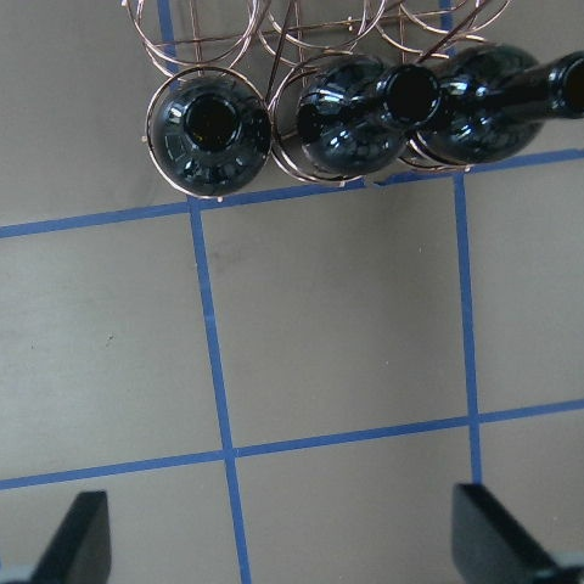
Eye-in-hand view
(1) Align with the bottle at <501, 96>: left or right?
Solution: Right
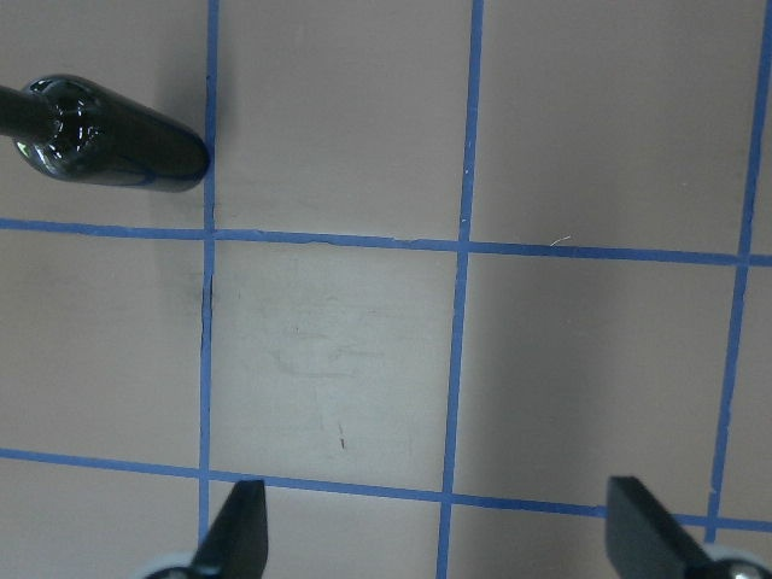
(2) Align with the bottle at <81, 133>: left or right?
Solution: Left
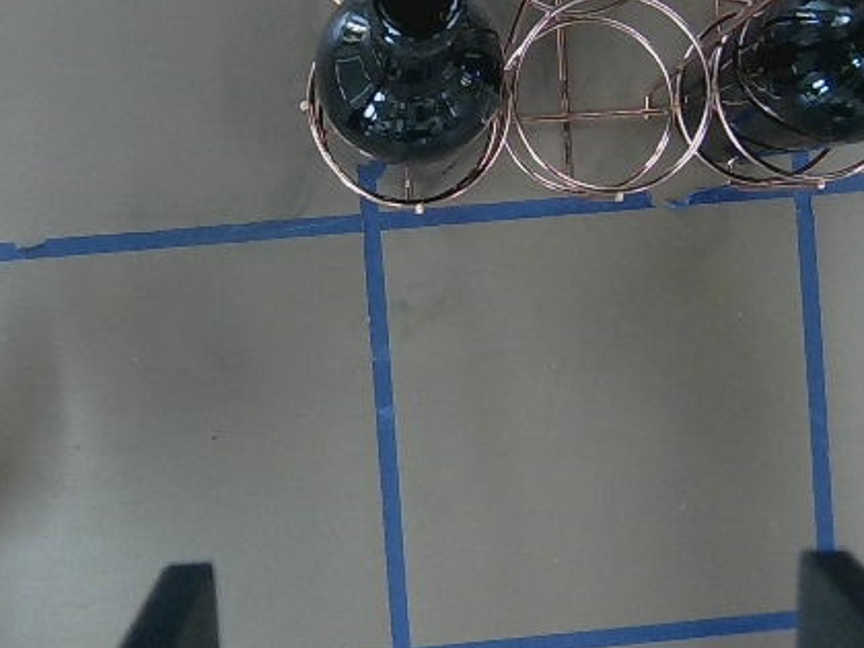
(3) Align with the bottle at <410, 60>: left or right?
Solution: Left
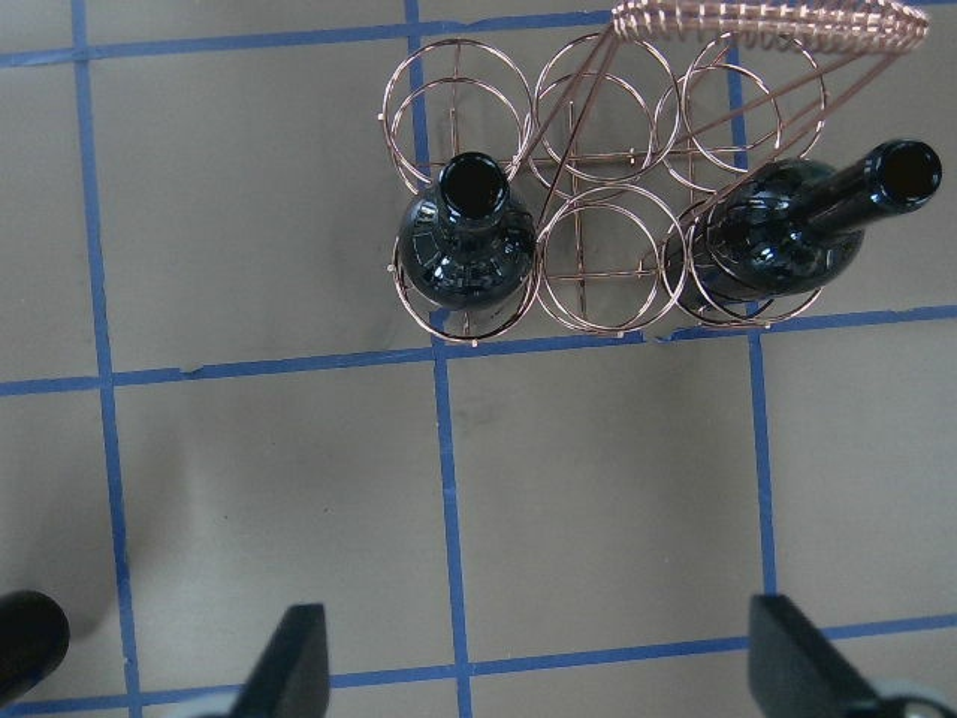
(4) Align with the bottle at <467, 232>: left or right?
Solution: Left
